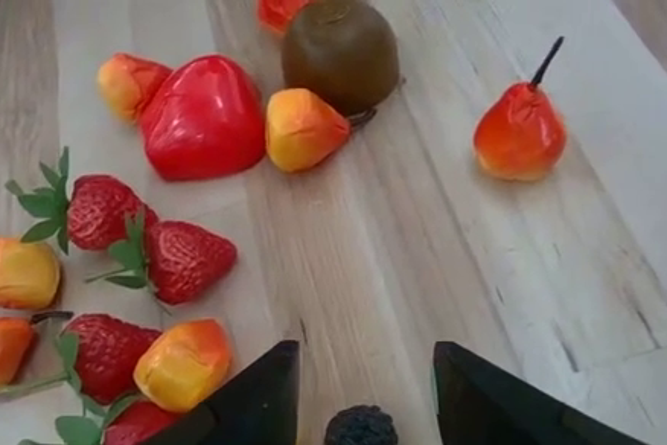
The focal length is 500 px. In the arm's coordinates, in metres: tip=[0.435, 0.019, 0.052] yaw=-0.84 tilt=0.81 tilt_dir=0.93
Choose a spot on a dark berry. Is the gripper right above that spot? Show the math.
Dark berry: pixel (363, 442)
Spot straight below the gripper: (390, 409)
Offset right in the picture ≈ -0.007 m
Offset up in the picture ≈ -0.012 m
Picture right, in the arm's axes = (cos(yaw), sin(yaw)) = (cos(-0.84), sin(-0.84)) = (0.667, -0.745)
Picture up, in the arm's axes = (-sin(yaw), cos(yaw)) = (0.745, 0.667)
Move = offset right × picture right + offset up × picture up = -0.007 × (0.667, -0.745) + (-0.012) × (0.745, 0.667) = (-0.014, -0.003) m
Goal = tip + move = (0.435, 0.019) + (-0.014, -0.003) = (0.421, 0.016) m
Length of the move = √((-0.014)² + (-0.003)²) = 0.014 m
Lined up (within 0.02 m)? 0.014 < 0.02, so yes
